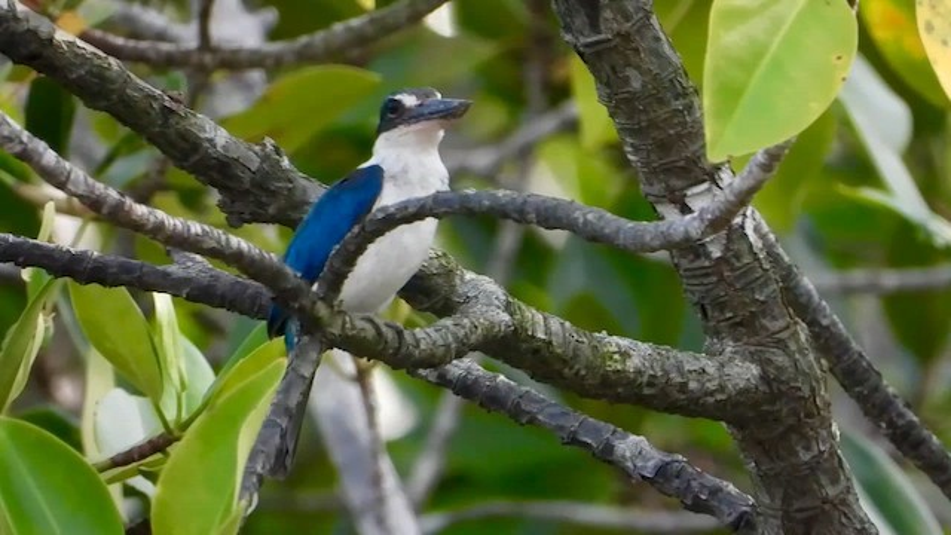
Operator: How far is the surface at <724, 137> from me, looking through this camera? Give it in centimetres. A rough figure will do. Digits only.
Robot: 103
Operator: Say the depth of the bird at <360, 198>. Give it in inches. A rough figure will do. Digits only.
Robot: 54
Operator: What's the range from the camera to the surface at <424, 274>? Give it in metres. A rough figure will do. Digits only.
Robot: 1.30
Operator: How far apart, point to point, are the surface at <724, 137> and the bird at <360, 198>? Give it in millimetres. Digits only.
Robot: 381
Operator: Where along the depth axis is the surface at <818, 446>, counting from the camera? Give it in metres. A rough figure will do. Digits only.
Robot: 1.27
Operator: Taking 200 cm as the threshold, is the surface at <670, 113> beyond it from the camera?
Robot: No
